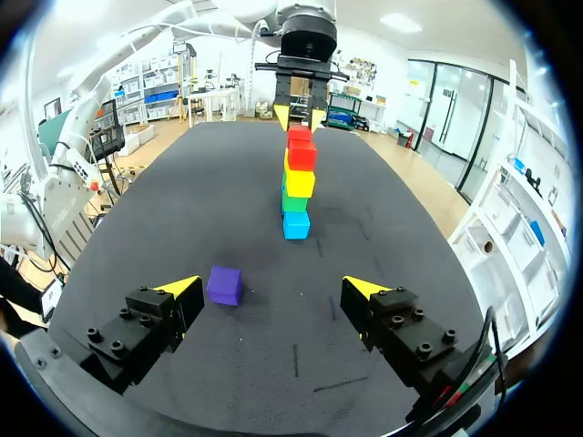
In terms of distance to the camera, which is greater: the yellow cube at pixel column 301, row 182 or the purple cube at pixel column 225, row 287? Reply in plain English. I think the yellow cube.
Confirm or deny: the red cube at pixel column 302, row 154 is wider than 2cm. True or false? true
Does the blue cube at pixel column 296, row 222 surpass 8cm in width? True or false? false
